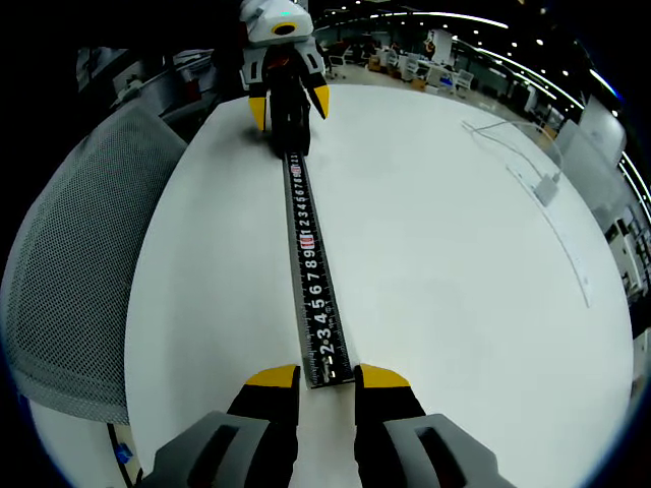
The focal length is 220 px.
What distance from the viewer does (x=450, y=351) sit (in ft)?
0.40

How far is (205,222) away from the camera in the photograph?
17.8 centimetres

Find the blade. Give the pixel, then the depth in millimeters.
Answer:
(310, 264), 154 millimeters

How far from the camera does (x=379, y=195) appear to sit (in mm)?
192

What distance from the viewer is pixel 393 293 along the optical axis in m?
0.14

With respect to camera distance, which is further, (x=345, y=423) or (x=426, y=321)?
(x=426, y=321)

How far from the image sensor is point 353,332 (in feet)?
0.43

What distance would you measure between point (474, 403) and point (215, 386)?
0.18 m

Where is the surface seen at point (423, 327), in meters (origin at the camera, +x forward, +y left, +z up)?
(0.132, -0.065, -0.047)

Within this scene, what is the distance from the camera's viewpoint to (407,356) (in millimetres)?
122

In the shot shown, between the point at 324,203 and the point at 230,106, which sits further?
the point at 230,106

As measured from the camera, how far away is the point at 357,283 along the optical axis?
0.15 m

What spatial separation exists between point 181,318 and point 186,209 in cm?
11.9

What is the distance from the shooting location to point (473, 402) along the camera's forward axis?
3.96 inches

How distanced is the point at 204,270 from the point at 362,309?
0.12 meters

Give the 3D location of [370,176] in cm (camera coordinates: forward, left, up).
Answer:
(20.7, -4.3, 8.5)

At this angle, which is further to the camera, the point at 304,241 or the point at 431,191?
the point at 431,191
